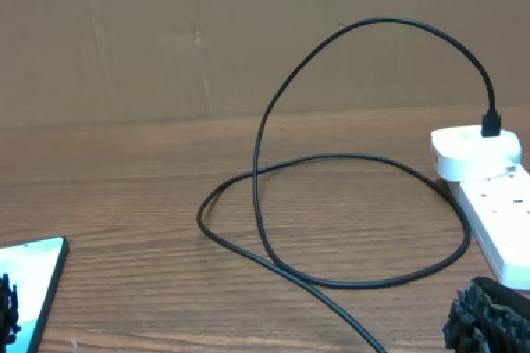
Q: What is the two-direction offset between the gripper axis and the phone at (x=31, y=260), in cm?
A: Left: 19.0 centimetres; down: 19.5 centimetres.
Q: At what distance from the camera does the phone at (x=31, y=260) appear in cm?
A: 39.5 centimetres.
